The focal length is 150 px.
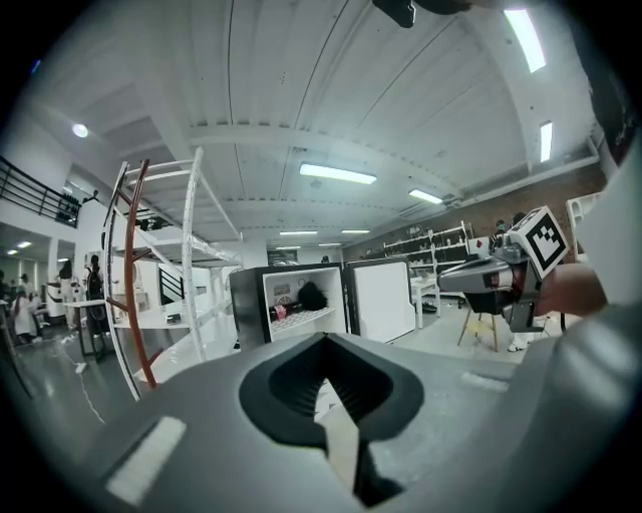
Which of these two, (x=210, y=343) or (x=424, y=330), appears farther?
(x=424, y=330)

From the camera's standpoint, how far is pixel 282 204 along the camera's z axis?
3.42m

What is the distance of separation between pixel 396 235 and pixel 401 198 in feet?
4.15

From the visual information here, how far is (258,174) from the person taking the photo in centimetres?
229.2

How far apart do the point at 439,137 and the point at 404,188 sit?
158.6cm

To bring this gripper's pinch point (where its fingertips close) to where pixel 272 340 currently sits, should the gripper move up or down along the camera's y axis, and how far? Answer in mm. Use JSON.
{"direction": "down", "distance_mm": 200}

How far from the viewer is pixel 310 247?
4889 millimetres

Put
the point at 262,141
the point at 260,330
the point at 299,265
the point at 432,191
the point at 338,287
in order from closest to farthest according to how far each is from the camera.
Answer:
1. the point at 260,330
2. the point at 299,265
3. the point at 338,287
4. the point at 262,141
5. the point at 432,191

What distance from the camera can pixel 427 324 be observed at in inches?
87.39

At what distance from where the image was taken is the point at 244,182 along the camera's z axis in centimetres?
243.6

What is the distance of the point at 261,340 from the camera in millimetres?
414

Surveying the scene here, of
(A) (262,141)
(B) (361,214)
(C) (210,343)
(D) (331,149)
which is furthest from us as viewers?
(B) (361,214)

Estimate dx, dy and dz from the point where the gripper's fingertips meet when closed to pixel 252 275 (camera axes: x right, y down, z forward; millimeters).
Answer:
(-216, 1, 322)

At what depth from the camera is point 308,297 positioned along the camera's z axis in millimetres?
723

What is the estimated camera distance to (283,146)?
175.7cm

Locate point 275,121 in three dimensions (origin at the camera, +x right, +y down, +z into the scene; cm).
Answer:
(-52.3, -154.6, 134.0)

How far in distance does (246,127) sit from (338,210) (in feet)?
10.18

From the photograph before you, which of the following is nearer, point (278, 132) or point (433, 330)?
point (278, 132)

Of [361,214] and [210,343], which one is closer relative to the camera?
[210,343]

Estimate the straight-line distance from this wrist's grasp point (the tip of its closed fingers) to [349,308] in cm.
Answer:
60.5

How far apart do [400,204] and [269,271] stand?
15.282 feet

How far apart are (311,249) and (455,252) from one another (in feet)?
13.58

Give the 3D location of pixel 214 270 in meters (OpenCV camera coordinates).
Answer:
(-1.802, 0.216, 2.235)

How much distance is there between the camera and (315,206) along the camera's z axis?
12.276 ft

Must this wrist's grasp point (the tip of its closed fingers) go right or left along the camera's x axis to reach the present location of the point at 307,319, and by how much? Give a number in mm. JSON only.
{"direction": "left", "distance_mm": 65}

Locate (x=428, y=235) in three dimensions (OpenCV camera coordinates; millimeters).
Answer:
(3064, -609, 3775)

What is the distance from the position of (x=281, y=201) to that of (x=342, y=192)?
55.69 inches
